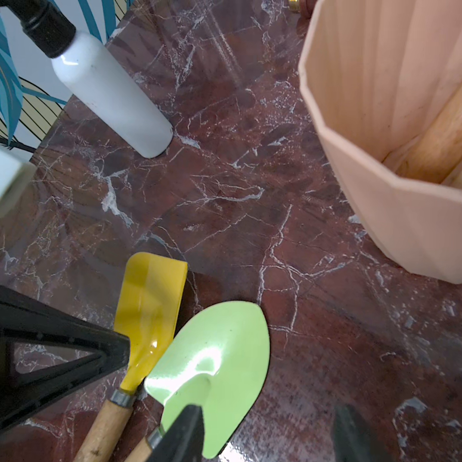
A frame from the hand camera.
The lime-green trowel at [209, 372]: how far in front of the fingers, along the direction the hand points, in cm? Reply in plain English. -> Along the tool axis, the lime-green trowel at [209, 372] sits beyond the tool tip by 9.3 centimeters.
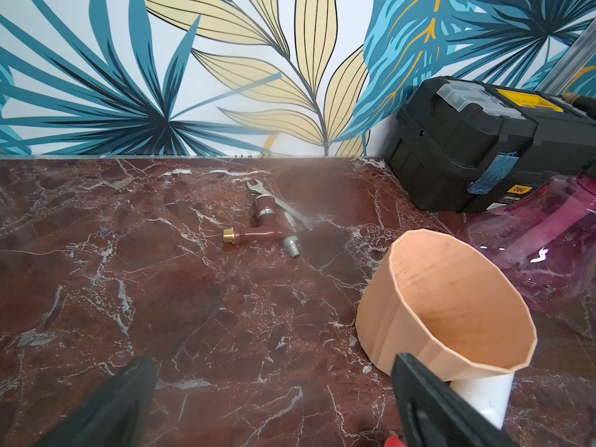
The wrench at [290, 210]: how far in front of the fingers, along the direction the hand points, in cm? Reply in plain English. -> Along the tool axis, the wrench at [290, 210] sits beyond the tool tip by 34.0 centimeters.
